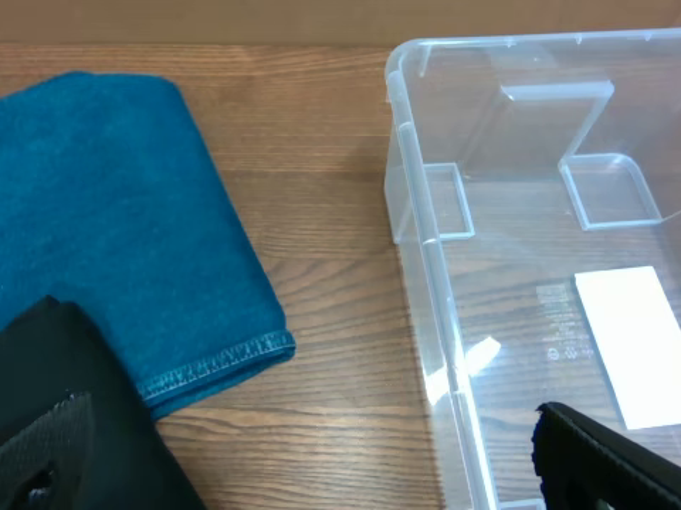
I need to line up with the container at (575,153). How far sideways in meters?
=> right: 0.241 m
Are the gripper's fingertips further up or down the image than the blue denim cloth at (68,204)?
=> down
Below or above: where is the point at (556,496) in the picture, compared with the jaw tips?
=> below
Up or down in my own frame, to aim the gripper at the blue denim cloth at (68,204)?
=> down
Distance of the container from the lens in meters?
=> ~0.417 m
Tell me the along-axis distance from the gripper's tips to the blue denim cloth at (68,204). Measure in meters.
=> ~0.260 m
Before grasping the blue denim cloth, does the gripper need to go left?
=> yes
